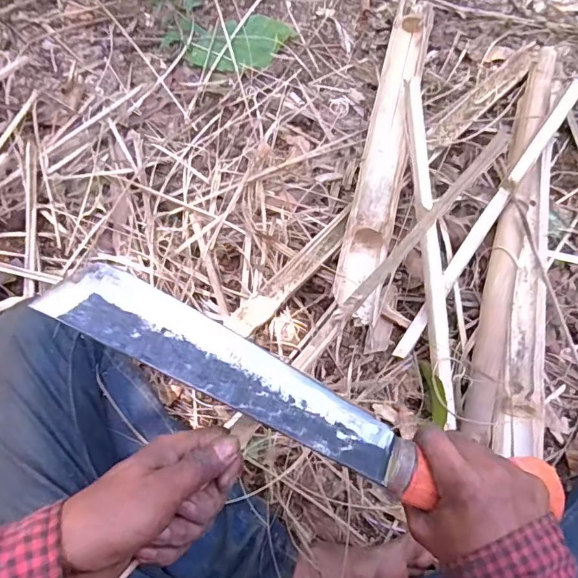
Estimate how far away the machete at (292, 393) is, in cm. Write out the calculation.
Edge pixels: (54, 286), (561, 517)
Physical span ≈ 37.2 cm
Span in pixels = √((561 − 54)² + (517 − 286)²) = 557 px
Focal length ≈ 490 px
Depth = focal length × physical span ÷ span in pixels = 490 × 37.2 ÷ 557 = 32.7 cm
